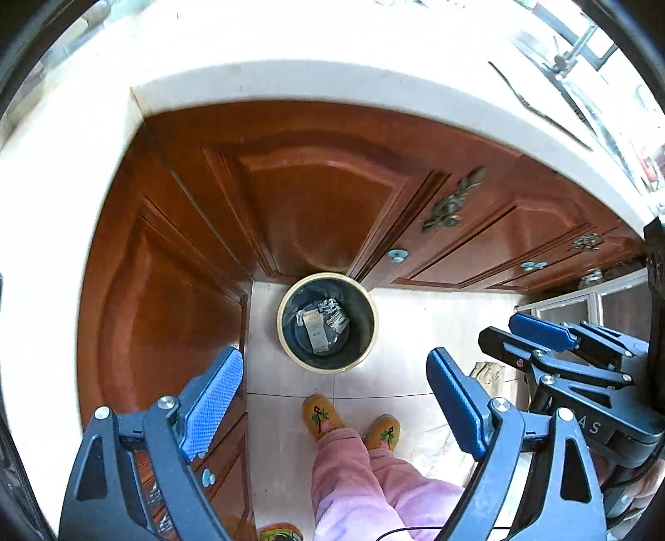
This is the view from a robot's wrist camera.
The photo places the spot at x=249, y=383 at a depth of 74.9 cm.
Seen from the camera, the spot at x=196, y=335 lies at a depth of 36.8 cm.
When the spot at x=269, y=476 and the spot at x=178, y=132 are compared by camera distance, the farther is the spot at x=269, y=476.
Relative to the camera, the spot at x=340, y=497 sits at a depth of 37.7 cm.
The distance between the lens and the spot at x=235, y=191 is 30.2 cm.
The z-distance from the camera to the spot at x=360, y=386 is 79.5 cm.
